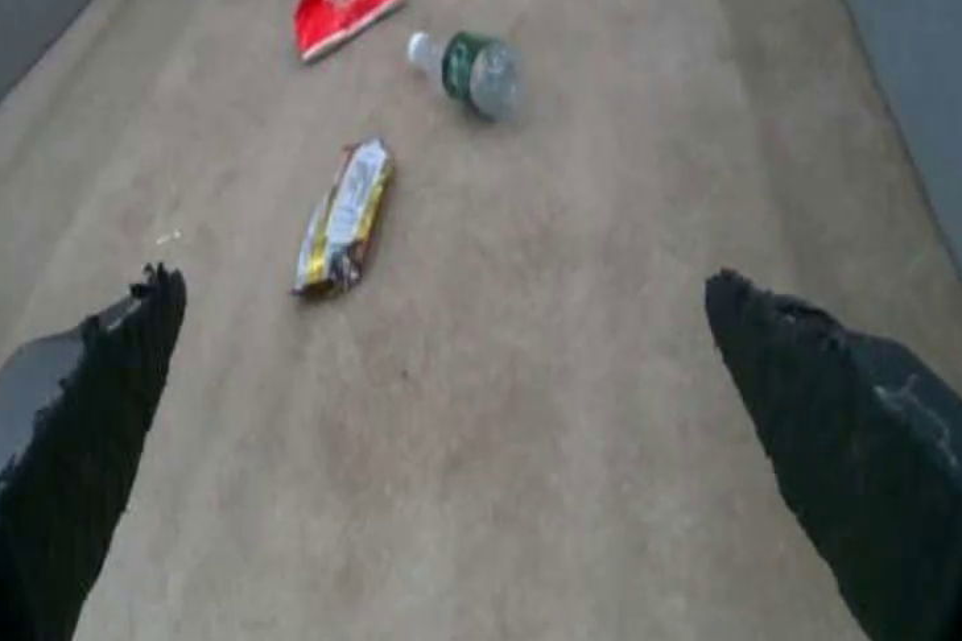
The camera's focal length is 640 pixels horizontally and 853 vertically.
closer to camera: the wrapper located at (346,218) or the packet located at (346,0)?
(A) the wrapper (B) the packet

(A)

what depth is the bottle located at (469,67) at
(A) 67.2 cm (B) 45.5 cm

(A)

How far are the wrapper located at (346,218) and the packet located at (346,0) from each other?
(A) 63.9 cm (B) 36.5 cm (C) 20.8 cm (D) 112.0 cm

(B)

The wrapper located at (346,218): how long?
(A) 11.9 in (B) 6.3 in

(B)

